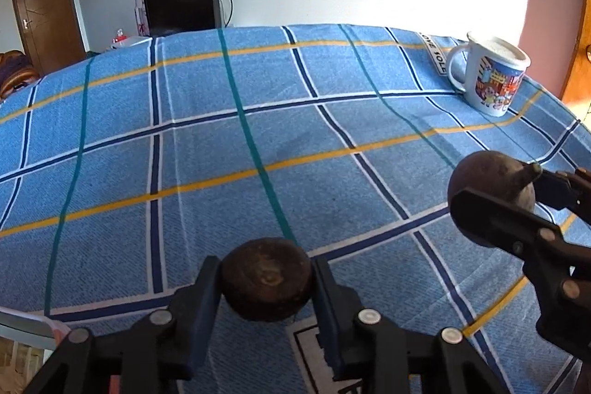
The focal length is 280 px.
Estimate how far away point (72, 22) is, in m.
2.729
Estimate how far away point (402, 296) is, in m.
0.130
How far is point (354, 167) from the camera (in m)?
0.203
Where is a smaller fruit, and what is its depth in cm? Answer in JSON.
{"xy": [266, 278], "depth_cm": 10.2}
